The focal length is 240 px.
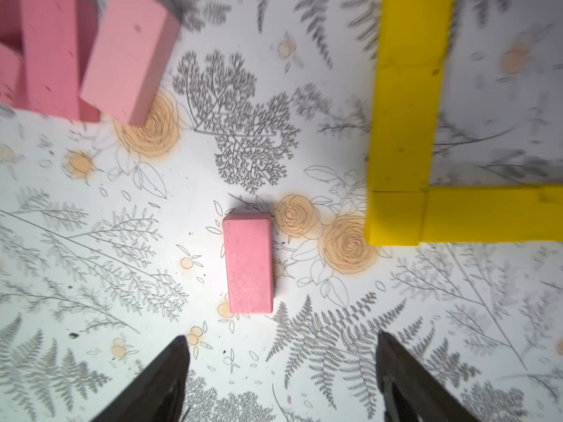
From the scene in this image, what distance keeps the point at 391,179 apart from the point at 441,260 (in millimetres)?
71

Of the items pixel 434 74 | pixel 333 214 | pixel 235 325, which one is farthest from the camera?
pixel 235 325

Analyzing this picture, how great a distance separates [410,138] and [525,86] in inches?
2.93

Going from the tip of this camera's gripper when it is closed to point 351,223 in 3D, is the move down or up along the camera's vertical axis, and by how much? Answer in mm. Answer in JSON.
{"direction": "up", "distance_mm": 44}

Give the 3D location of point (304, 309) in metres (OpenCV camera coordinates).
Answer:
(0.017, 0.067, 0.173)

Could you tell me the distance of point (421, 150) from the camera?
131 mm

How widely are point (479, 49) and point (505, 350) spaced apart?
191 millimetres

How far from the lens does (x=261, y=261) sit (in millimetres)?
150

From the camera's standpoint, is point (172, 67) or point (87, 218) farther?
point (87, 218)

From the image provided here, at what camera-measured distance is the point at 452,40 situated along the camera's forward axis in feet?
0.434

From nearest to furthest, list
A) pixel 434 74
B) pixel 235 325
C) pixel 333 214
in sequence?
1. pixel 434 74
2. pixel 333 214
3. pixel 235 325

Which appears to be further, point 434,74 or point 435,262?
point 435,262

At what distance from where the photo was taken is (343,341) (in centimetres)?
17.7

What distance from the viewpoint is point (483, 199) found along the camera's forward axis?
0.136m

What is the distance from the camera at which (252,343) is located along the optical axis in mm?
181

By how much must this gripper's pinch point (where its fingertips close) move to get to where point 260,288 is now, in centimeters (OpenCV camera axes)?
(-1.4, -0.4, 5.9)

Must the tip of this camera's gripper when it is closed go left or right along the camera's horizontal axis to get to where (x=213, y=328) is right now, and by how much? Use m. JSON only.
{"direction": "left", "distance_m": 0.052}

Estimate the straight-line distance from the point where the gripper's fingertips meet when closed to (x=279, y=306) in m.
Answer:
0.080

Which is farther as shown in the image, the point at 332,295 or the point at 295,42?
the point at 332,295

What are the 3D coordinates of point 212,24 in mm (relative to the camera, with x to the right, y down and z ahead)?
(-39, -99, 135)

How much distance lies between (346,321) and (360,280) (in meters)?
0.032

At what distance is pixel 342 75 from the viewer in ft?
0.454

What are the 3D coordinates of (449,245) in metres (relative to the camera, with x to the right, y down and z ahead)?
(0.112, 0.021, 0.158)

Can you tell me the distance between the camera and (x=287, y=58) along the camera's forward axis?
137 millimetres

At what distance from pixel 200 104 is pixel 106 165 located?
75mm

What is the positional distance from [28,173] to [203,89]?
13.3 centimetres

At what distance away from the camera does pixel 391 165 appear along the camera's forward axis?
13.4 cm
